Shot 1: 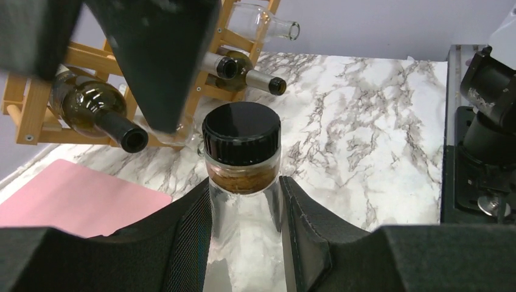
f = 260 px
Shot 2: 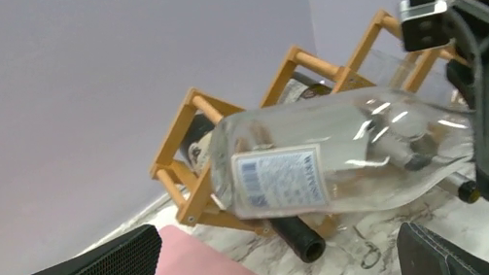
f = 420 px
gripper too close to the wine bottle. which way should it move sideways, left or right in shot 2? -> left
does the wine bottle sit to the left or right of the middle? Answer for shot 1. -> left
